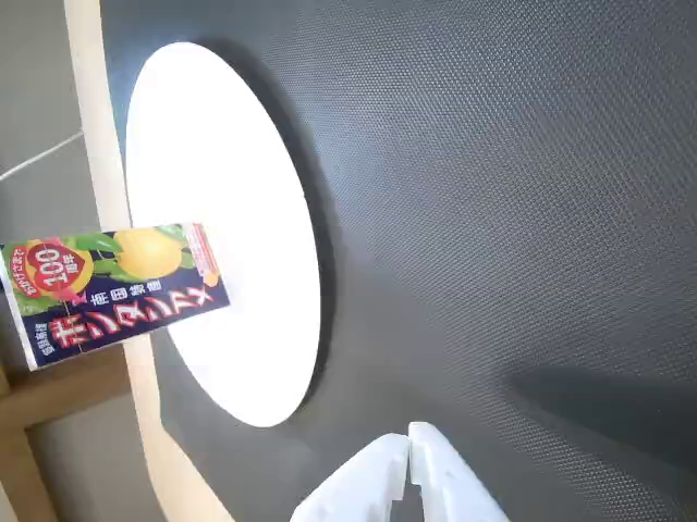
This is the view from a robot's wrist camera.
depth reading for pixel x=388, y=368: 171mm
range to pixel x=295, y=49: 158mm
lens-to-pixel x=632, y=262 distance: 112mm
